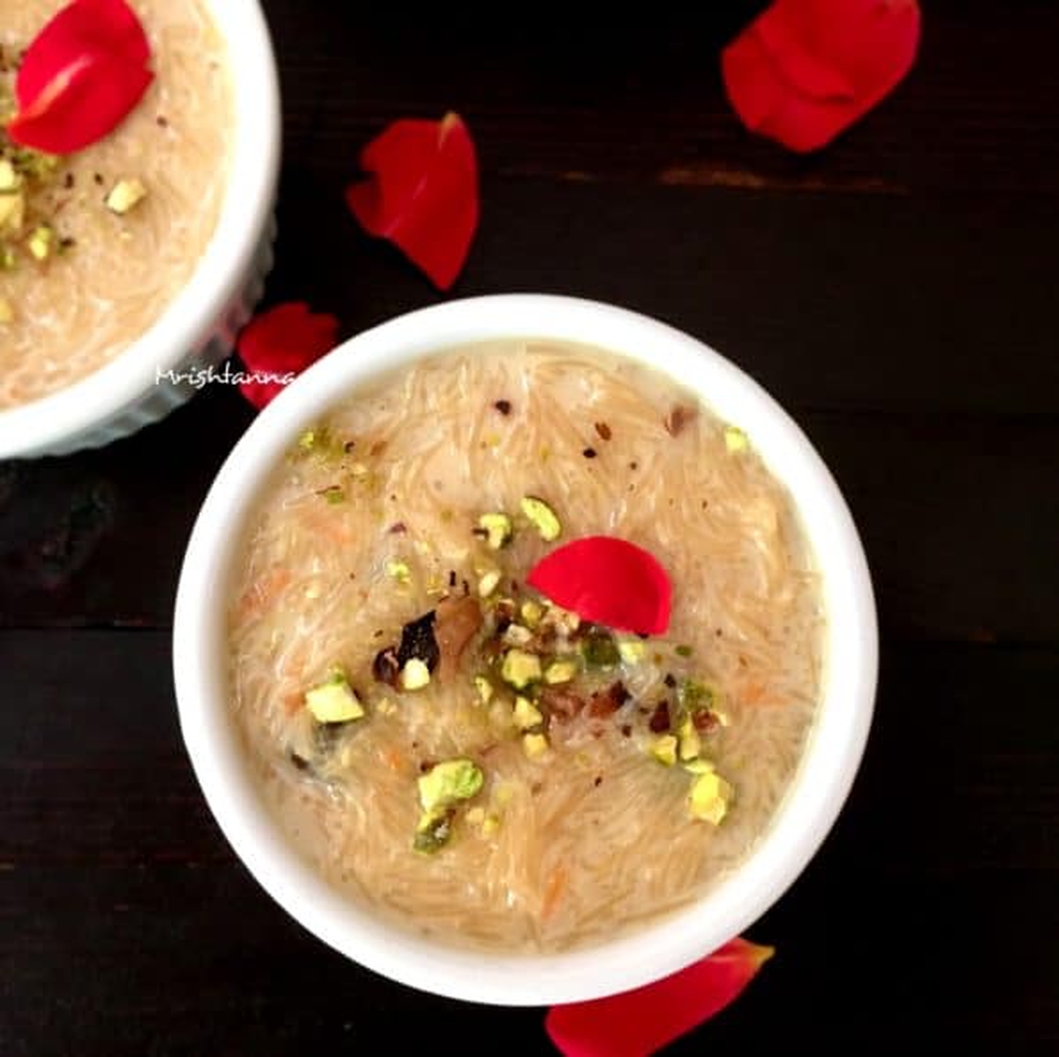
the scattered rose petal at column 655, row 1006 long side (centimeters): 3
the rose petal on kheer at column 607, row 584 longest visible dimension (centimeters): 2
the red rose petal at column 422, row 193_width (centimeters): 2
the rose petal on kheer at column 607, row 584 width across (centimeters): 1
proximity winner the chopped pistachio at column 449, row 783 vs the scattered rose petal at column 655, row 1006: chopped pistachio
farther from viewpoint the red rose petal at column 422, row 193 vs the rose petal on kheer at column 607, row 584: red rose petal
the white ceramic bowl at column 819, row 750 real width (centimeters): 9
